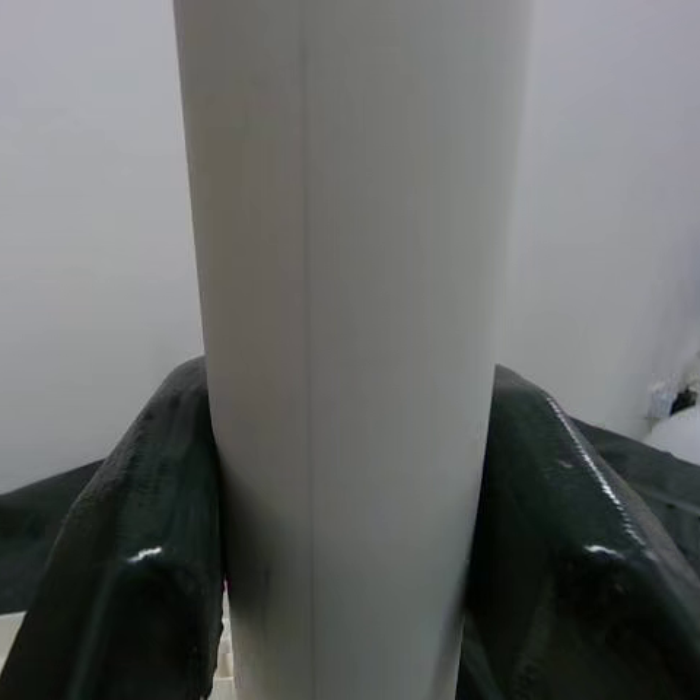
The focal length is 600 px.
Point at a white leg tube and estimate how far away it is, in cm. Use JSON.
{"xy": [352, 124], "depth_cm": 5.3}
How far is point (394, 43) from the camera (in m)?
0.052
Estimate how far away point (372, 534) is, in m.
0.063
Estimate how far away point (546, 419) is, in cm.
6.8
